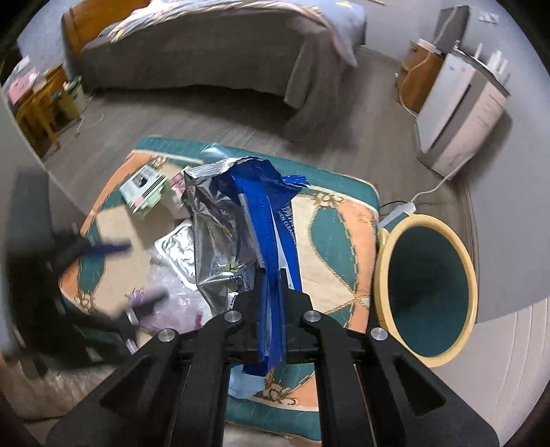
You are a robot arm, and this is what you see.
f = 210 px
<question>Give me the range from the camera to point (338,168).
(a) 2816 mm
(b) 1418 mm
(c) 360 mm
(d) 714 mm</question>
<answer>(d)</answer>
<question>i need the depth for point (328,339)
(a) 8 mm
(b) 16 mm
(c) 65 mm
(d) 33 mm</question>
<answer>(c)</answer>
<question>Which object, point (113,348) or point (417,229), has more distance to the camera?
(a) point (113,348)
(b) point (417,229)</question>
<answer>(b)</answer>
